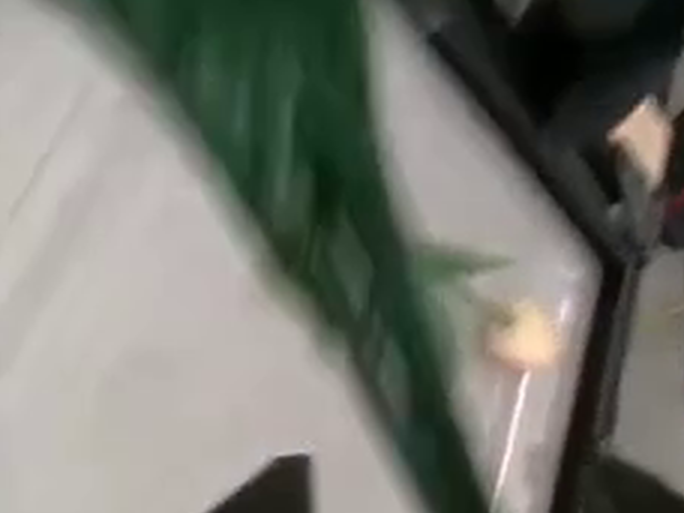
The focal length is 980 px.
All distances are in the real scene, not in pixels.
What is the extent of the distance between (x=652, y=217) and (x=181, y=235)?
38.8 cm

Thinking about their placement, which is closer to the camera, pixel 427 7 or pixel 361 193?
pixel 361 193

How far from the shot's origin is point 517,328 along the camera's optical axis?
1.682ft

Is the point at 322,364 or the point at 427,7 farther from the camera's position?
the point at 427,7

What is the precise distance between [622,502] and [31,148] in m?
0.30

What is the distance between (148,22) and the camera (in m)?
0.11

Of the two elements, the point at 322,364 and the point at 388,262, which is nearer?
the point at 388,262

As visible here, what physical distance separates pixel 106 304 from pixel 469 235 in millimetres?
235

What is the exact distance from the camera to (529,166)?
1.934 ft

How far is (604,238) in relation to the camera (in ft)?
2.02

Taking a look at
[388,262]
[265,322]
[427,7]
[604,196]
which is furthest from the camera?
[604,196]

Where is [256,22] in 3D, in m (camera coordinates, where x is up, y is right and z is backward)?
(0.025, -0.009, -0.107)

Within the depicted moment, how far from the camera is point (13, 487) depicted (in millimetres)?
311

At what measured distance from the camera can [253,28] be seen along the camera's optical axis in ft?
0.35

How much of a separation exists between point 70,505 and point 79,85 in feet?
0.50

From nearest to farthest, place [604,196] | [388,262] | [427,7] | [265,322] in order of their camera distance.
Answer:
[388,262]
[265,322]
[427,7]
[604,196]

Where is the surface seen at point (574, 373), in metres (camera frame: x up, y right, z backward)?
(-0.071, 0.140, -0.577)

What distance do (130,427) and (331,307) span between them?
10.27 inches

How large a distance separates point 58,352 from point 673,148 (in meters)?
2.71

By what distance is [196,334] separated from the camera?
0.38m

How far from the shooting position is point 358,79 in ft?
0.35

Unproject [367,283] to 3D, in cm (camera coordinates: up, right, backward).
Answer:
(-0.3, 0.3, -10.4)

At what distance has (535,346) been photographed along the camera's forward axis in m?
0.52
